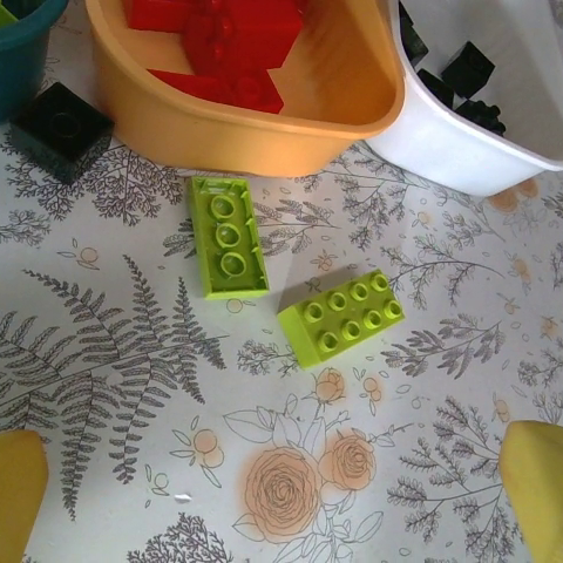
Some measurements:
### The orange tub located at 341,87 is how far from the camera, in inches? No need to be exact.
approximately 11 in

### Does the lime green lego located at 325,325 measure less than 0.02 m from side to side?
no

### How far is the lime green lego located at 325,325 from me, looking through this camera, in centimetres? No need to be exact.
approximately 23 cm

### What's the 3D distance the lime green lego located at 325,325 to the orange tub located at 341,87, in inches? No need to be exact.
approximately 6 in

